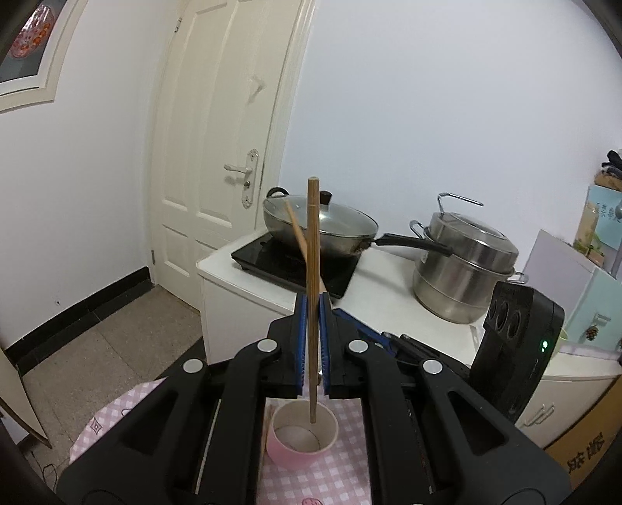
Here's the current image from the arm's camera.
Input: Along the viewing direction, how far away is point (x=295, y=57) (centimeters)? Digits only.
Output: 73.9
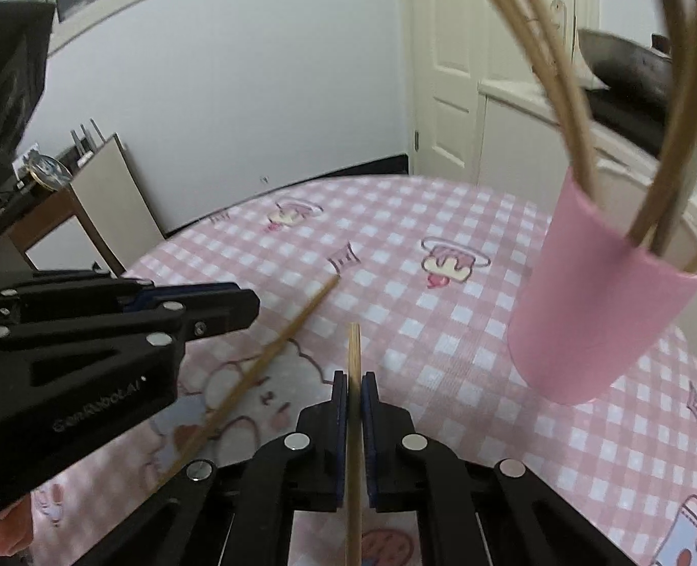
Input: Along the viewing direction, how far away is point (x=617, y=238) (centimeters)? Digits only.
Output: 7.5
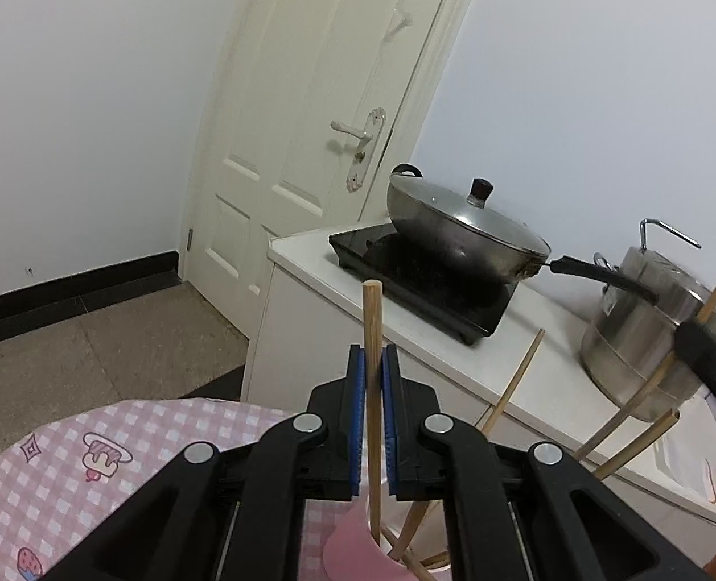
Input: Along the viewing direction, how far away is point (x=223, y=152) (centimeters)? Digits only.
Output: 126.8
